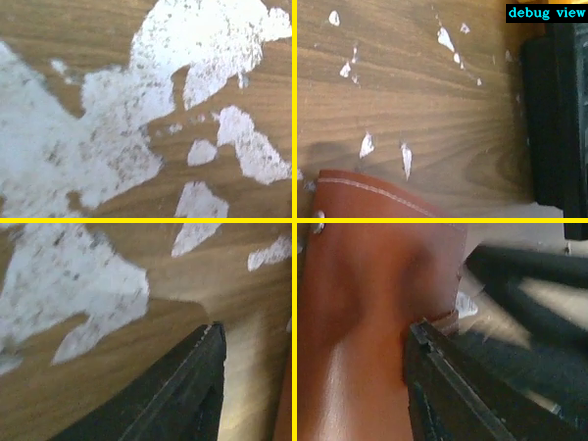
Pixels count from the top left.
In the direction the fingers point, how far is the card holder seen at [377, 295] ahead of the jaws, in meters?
0.020
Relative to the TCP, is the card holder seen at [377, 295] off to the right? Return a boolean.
True
